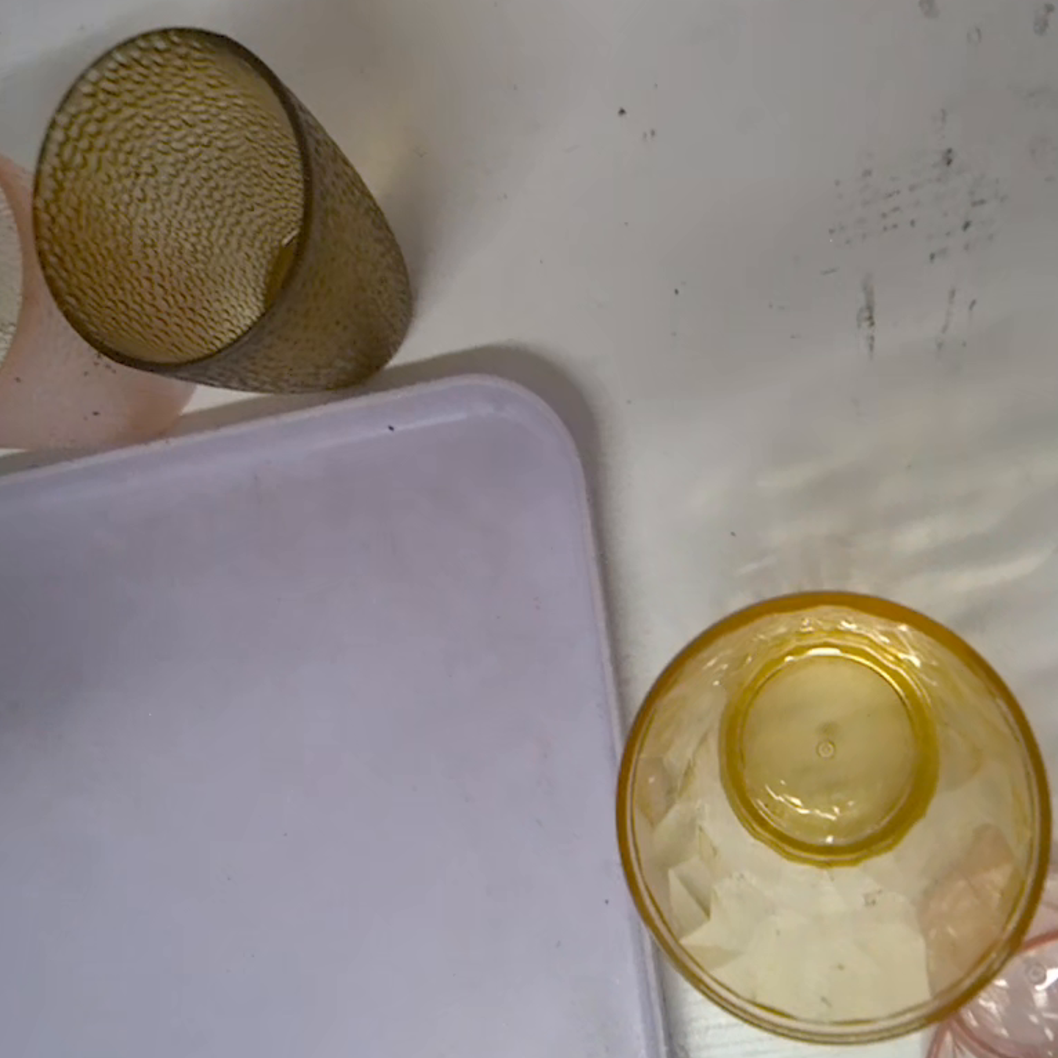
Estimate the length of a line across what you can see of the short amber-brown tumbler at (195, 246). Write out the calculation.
Real span: about 7.6 cm
Endpoints: (83, 336), (331, 140)
Span in the image = sqrt((331 - 83)^2 + (336 - 140)^2) = 316 px
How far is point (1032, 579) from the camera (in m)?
0.256
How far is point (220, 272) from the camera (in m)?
0.274
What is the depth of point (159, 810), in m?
0.308
